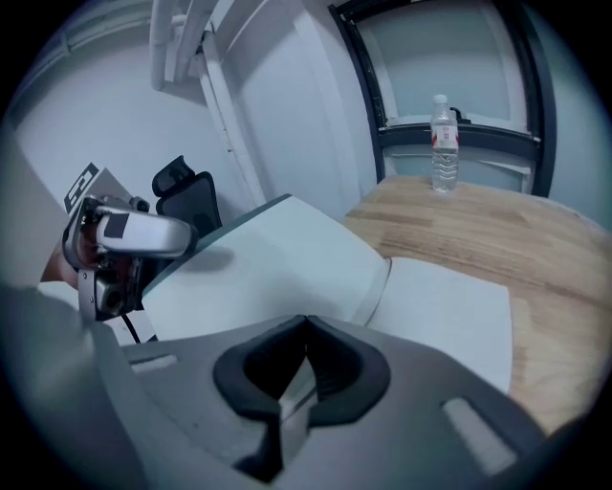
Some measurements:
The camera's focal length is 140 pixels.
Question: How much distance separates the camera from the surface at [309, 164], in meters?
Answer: 0.778 meters

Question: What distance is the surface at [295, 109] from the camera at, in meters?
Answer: 0.603 meters

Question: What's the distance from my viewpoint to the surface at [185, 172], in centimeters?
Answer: 70.5 centimeters

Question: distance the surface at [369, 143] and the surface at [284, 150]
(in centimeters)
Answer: 51.9 centimeters

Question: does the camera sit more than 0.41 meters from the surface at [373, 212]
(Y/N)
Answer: N

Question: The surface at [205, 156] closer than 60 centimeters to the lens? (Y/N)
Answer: N

